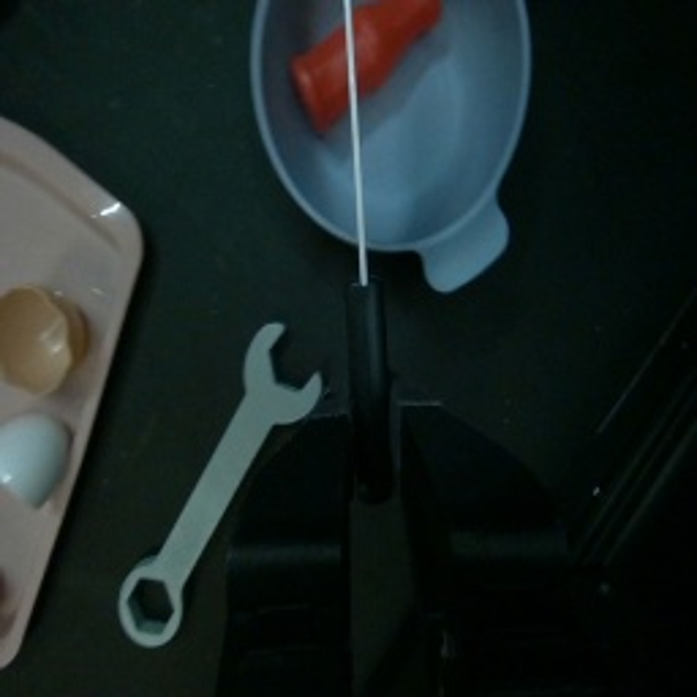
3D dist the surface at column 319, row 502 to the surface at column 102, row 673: 224 millimeters
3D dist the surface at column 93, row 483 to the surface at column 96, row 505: 9 millimeters
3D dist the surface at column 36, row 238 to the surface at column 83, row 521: 109 millimeters
